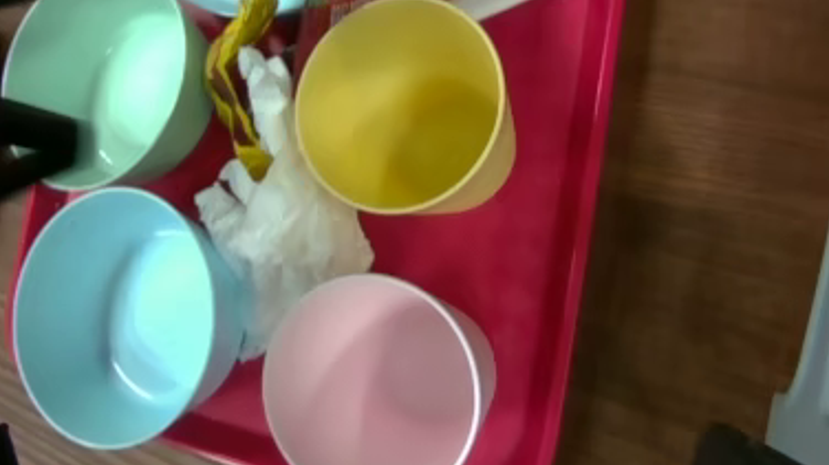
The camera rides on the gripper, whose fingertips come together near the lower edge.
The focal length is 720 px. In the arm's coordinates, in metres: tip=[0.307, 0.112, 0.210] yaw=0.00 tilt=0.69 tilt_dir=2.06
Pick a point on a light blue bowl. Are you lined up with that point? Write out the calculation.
Light blue bowl: pixel (128, 296)
Where the gripper would land if lowered straight down: (540, 361)
Error right in the image ≈ -0.213 m
Error up in the image ≈ 0.027 m
Image right, in the arm's axes = (cos(yaw), sin(yaw)) = (cos(0.00), sin(0.00)) = (1.000, 0.000)
Image up, in the arm's axes = (-sin(yaw), cos(yaw)) = (0.000, 1.000)
Move = error right * image right + error up * image up = -0.213 * (1.000, 0.000) + 0.027 * (0.000, 1.000) = (-0.213, 0.027) m
Goal = tip + move = (0.307, 0.112) + (-0.213, 0.027) = (0.094, 0.139) m
Length of the move = sqrt((-0.213)^2 + 0.027^2) = 0.215 m
Lined up (within 0.02 m)? 0.215 >= 0.02, so no
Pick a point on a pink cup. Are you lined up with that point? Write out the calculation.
Pink cup: pixel (380, 362)
Where the gripper would land if lowered straight down: (540, 361)
Error right in the image ≈ -0.066 m
Error up in the image ≈ -0.002 m
Image right, in the arm's axes = (cos(yaw), sin(yaw)) = (cos(0.00), sin(0.00)) = (1.000, 0.000)
Image up, in the arm's axes = (-sin(yaw), cos(yaw)) = (0.000, 1.000)
Move = error right * image right + error up * image up = -0.066 * (1.000, 0.000) + (-0.002) * (0.000, 1.000) = (-0.066, -0.002) m
Goal = tip + move = (0.307, 0.112) + (-0.066, -0.002) = (0.241, 0.110) m
Length of the move = sqrt((-0.066)^2 + (-0.002)^2) = 0.066 m
Lined up (within 0.02 m)? 0.066 >= 0.02, so no
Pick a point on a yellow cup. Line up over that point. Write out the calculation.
Yellow cup: pixel (404, 124)
Where the gripper would land if lowered straight down: (540, 361)
Error right in the image ≈ -0.052 m
Error up in the image ≈ 0.100 m
Image right, in the arm's axes = (cos(yaw), sin(yaw)) = (cos(0.00), sin(0.00)) = (1.000, 0.000)
Image up, in the arm's axes = (-sin(yaw), cos(yaw)) = (0.000, 1.000)
Move = error right * image right + error up * image up = -0.052 * (1.000, 0.000) + 0.100 * (0.000, 1.000) = (-0.052, 0.100) m
Goal = tip + move = (0.307, 0.112) + (-0.052, 0.100) = (0.255, 0.212) m
Length of the move = sqrt((-0.052)^2 + 0.100^2) = 0.113 m
Lined up already (within 0.02 m)? 0.113 >= 0.02, so no
